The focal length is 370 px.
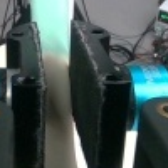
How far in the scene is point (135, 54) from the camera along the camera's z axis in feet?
5.537

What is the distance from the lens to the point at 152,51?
1.700 metres

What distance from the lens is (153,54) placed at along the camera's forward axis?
1.674 metres

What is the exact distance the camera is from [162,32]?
172.7cm
